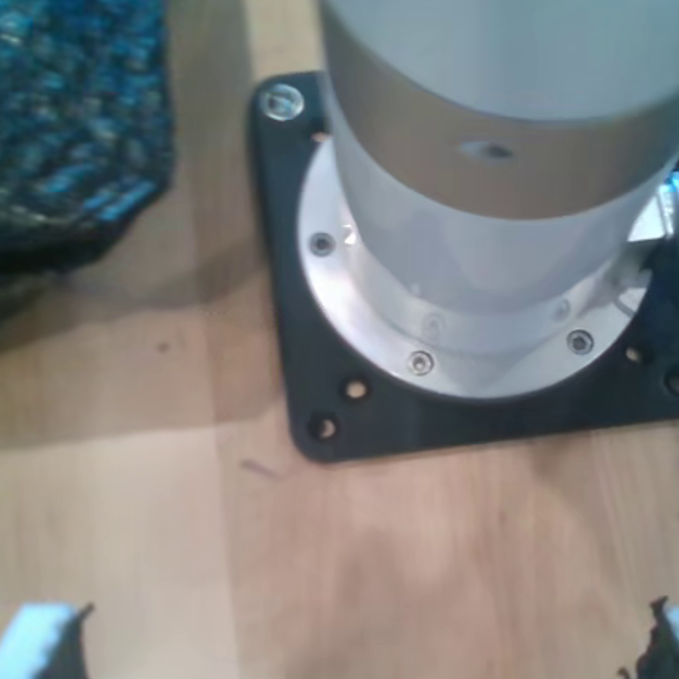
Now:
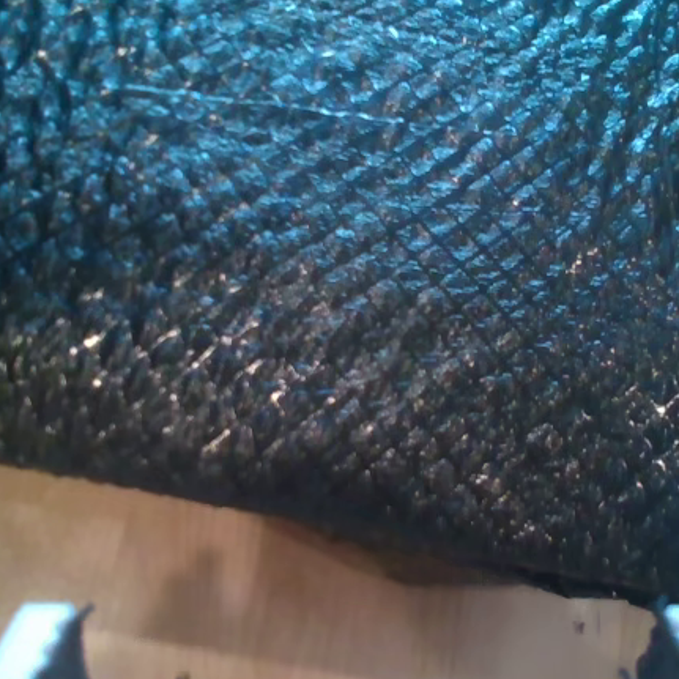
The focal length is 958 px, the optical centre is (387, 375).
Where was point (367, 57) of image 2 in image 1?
out of view
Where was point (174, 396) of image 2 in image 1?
out of view
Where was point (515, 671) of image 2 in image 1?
[106, 405]
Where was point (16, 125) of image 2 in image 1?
out of view
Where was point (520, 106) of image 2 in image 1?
out of view
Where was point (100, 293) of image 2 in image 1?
out of view
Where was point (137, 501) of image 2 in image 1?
out of view
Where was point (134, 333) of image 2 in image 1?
out of view
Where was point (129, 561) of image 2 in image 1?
out of view
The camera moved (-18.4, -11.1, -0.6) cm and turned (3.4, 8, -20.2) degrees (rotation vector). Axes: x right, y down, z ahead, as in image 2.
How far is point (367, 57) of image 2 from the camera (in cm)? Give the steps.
In image 1: out of view, so can't triangulate
Depth ≈ 26.9 cm
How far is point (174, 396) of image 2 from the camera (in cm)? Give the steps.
In image 1: out of view, so can't triangulate
Depth ≈ 22.4 cm
